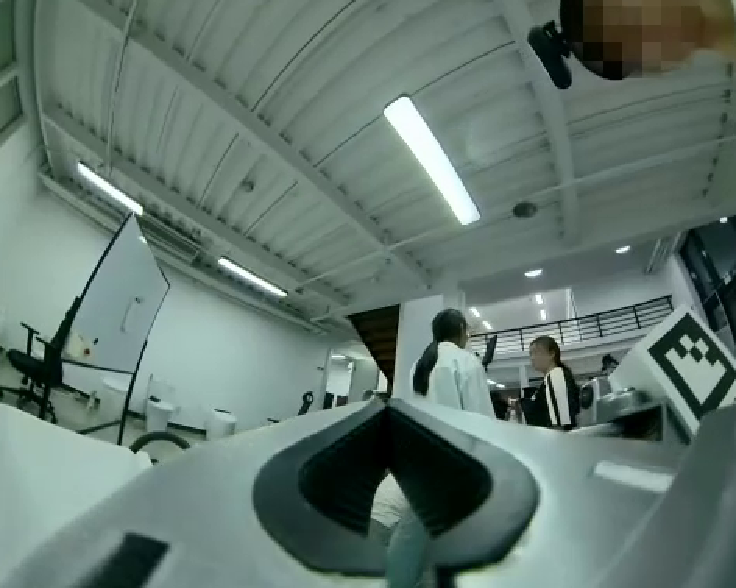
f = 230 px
Say the depth of the surface at <187, 317>. In cm, please. No need to be exact. Tell me briefly.
Answer:
357 centimeters.
In this picture, how far from the camera is the surface at <524, 150>? In cm, please. No need to be exact. Tell me briefly.
Answer:
152 centimeters from the camera.
Under 400 centimeters from the camera, the surface at <389, 223>?
Answer:
Yes
Is the surface at <256, 332> nearer the camera than the surface at <214, 239> is?
Answer:
No
The surface at <524, 150> is how far from the surface at <211, 148>? In cm, please. No need to be exact. Tell me briefly.
Answer:
roughly 288 centimeters
Camera-to-surface at <409, 308> range? In cm, please. No need to be exact. Tell me briefly.
Answer:
It's roughly 355 centimeters from the lens.
how far away is the surface at <211, 148> from the camera in this shot
In cm, please. No need to be exact. Tell me briefly.
Answer:
Depth: 188 centimeters.
What distance is there between the surface at <409, 308> and the surface at <389, 223>? In cm, please. No need to be exact. Tell me briefly.
Answer:
That's roughly 147 centimeters.
